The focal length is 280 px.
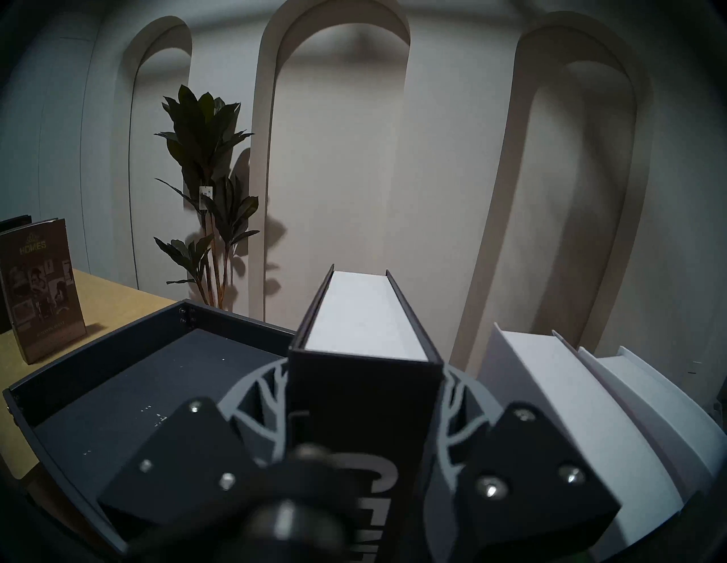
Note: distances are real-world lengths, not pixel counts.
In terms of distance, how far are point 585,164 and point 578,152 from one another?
2.87 inches

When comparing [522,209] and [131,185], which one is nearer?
[522,209]

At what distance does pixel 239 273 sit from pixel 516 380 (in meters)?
1.783

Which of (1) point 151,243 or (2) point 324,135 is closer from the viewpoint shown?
(2) point 324,135

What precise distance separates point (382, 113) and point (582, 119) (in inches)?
42.01

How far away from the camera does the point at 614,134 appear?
3.854ft

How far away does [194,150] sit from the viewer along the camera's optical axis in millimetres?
1268

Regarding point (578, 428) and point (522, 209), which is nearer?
point (578, 428)

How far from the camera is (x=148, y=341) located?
42.1cm

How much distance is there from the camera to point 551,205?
1.377 metres

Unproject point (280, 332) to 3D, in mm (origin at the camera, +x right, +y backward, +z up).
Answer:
(-132, -455, -83)

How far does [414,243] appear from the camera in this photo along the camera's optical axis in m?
1.418

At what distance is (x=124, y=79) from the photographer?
1558mm

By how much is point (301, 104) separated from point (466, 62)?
0.918 meters

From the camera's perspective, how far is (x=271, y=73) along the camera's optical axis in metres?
1.442

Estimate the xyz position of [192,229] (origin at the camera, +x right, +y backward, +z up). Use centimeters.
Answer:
(-108.3, -169.9, 33.9)

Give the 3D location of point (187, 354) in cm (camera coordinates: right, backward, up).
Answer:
(-29.1, -44.2, -12.2)

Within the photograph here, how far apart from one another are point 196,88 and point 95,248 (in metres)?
1.619

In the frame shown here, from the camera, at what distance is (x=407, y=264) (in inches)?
57.44

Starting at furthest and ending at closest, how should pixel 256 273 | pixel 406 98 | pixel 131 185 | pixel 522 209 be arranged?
pixel 131 185 > pixel 256 273 > pixel 522 209 > pixel 406 98

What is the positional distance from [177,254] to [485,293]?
1789 mm

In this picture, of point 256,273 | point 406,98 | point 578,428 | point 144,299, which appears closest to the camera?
point 578,428

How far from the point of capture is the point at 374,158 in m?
1.507
